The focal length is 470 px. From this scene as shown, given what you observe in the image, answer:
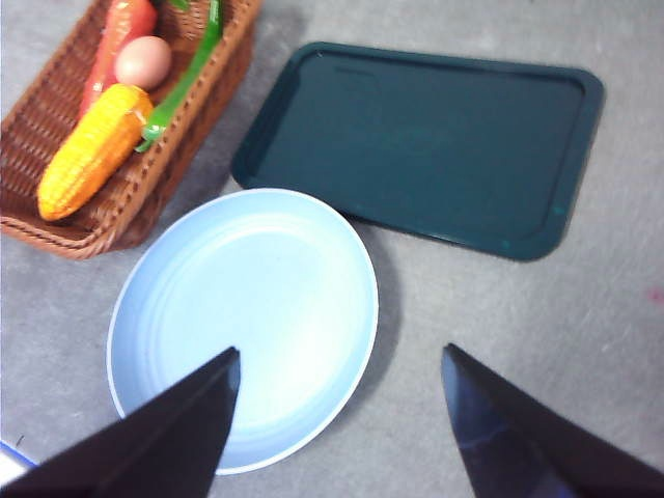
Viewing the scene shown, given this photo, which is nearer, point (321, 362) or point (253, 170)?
point (321, 362)

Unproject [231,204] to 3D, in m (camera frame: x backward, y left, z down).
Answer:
(-0.367, 0.085, -0.034)

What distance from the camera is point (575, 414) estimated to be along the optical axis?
0.264m

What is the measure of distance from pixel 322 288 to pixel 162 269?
0.130m

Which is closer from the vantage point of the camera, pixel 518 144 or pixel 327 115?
pixel 518 144

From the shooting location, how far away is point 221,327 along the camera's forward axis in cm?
34.7

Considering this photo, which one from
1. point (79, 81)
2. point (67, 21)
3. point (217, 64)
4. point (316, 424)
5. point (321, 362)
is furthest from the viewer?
point (67, 21)

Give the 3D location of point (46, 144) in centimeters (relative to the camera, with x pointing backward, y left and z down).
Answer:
(-45.3, 28.3, -9.9)

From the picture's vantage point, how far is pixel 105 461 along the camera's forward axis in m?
0.071

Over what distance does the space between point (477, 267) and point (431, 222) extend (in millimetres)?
46

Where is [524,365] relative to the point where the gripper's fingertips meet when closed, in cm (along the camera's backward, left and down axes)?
(-15.9, -10.9, 4.1)

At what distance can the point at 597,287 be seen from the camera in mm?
290

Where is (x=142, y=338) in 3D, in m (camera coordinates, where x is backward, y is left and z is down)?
(-0.360, 0.152, 0.070)

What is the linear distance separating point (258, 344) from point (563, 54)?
1.060 ft

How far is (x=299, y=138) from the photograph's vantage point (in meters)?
0.401

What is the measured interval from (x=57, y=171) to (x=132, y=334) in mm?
151

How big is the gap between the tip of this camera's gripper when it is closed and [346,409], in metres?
0.191

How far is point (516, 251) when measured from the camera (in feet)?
1.007

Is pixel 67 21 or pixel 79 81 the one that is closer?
pixel 79 81

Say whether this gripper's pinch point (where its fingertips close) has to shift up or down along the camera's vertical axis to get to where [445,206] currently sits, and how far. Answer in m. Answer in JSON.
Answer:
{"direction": "up", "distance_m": 0.059}

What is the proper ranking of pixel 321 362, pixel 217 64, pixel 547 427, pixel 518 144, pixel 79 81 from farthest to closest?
pixel 79 81
pixel 217 64
pixel 518 144
pixel 321 362
pixel 547 427

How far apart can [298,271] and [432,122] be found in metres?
0.157

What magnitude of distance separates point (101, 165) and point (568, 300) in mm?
373

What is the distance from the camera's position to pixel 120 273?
0.396 m

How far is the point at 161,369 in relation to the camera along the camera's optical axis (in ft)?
1.134

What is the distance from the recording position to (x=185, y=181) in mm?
421

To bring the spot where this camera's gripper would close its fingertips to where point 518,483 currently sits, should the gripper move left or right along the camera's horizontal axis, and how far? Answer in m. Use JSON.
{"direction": "right", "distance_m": 0.029}
